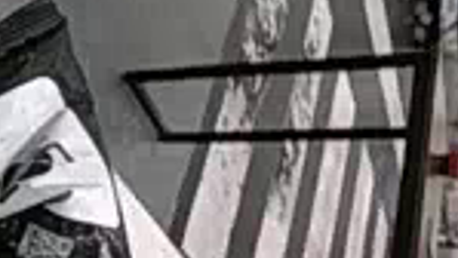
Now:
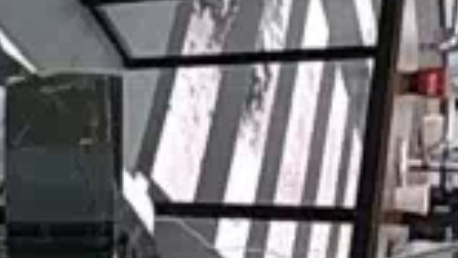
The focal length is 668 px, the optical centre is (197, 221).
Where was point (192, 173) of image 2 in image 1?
[221, 245]
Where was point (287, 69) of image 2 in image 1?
[315, 146]
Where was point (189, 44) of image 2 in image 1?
[222, 120]
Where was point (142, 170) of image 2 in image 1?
[173, 240]
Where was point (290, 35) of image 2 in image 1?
[318, 114]
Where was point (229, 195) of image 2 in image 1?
out of view
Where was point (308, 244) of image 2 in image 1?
out of view
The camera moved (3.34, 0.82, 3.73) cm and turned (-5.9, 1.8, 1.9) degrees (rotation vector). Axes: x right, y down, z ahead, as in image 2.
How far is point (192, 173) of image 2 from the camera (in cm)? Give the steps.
Match in image 1: (221, 245)
Lens distortion: small
With the camera's turn undone = (221, 245) rotated by (5.9, -1.8, -1.9) degrees = (200, 176)
Shift in x = 200 − 192 = 8 px, too small to triangulate
Depth by eye ≈ 289.6 cm
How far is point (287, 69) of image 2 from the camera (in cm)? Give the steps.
Match in image 1: (315, 146)
Lens distortion: small
With the camera's turn undone = (315, 146) rotated by (5.9, -1.8, -1.9) degrees = (292, 72)
Shift in x = 292 − 287 = 5 px, too small to triangulate
Depth by eye ≈ 412.9 cm
